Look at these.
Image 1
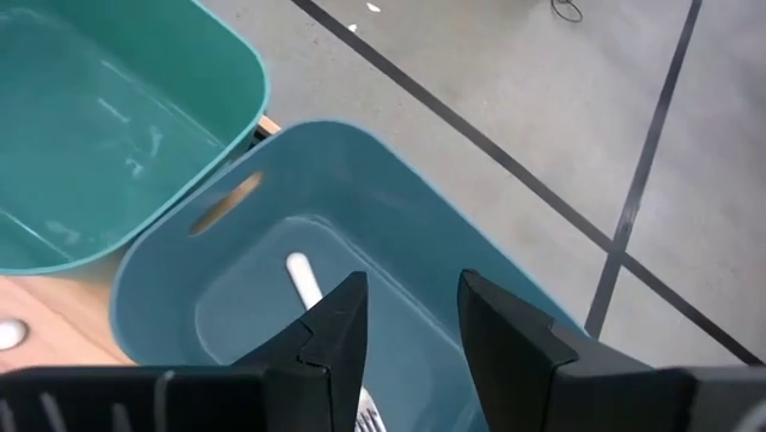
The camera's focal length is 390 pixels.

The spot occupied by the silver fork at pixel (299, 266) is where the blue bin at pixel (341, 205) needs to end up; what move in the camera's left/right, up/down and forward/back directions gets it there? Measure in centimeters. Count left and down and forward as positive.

[+3.5, +4.9, +0.2]

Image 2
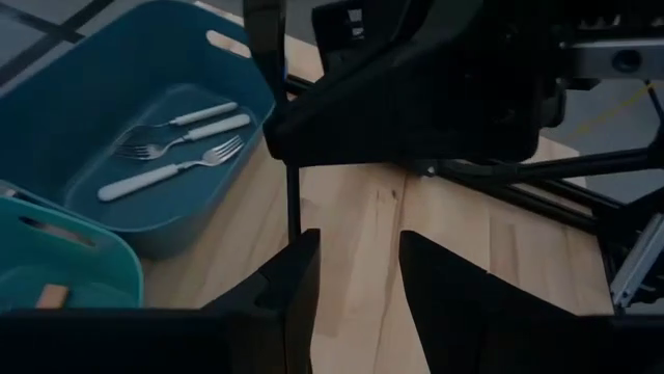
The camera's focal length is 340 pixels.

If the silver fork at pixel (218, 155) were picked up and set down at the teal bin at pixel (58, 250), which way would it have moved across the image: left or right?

left

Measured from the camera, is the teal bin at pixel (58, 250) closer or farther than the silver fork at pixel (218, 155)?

closer

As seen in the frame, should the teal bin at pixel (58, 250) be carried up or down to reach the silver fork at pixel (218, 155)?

up

